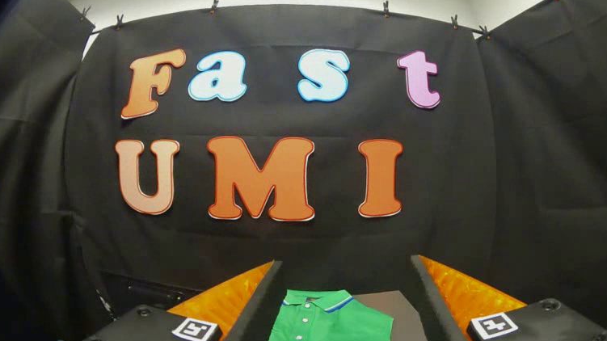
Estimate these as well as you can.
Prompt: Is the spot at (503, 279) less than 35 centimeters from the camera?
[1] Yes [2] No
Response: 2

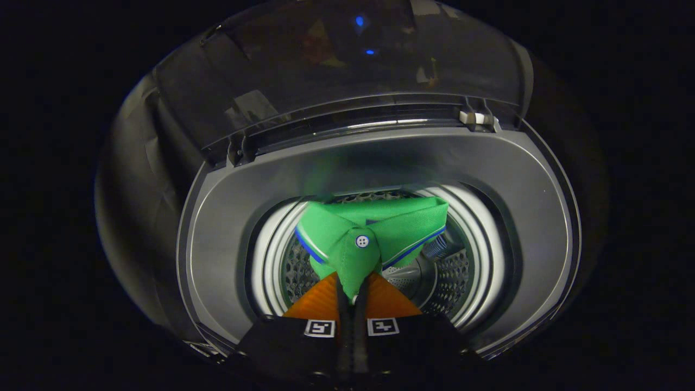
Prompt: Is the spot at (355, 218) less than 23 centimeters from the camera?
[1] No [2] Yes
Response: 2

